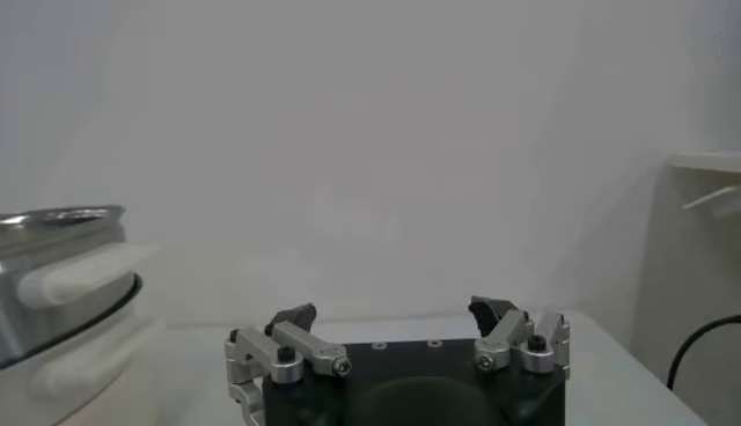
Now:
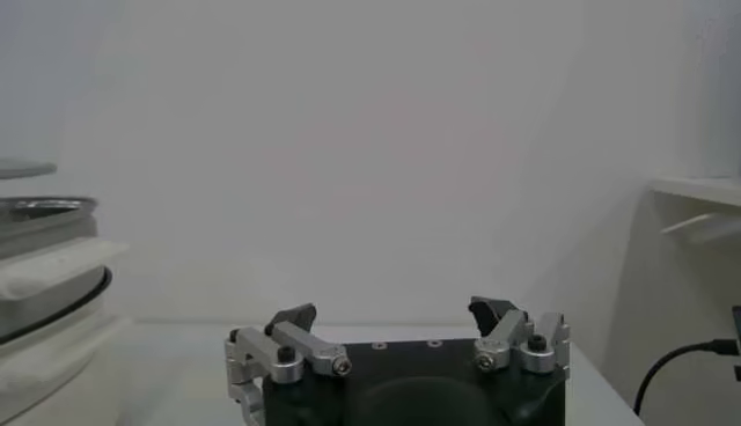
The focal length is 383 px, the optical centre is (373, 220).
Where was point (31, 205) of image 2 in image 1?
[60, 216]
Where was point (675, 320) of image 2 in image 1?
[702, 296]
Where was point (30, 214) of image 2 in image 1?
[60, 224]
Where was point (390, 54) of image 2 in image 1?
[398, 47]
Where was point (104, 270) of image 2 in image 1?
[134, 275]
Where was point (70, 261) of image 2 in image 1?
[104, 266]
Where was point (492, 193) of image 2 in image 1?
[508, 180]
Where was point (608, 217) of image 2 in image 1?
[626, 196]
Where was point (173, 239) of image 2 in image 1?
[193, 243]
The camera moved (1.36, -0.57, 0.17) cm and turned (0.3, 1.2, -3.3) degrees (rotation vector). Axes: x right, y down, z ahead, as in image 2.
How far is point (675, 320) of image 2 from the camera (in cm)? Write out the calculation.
Same point in image 1: (702, 296)
Lens distortion: small
With the camera's turn undone = (702, 296) rotated by (-0.3, -1.2, 3.3) degrees = (684, 315)
Shift in x = 684 - 675 = 9 px, too small to triangulate
Depth by eye ≈ 52.7 cm
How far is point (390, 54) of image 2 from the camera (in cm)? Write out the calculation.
Same point in image 1: (398, 47)
Lens distortion: small
With the camera's turn undone = (398, 47) rotated by (-0.3, -1.2, 3.3) degrees = (400, 51)
Shift in x = 400 - 390 = 10 px
Pixels from centre = 400 - 373 = 27 px
Depth = (focal length × move right - pixels from centre × move ahead) / shift = (383 × 1.36 - 27 × 0.17) / 10 = (520.88 - 4.59) / 10 = 516.29 / 10 = 51.6 cm
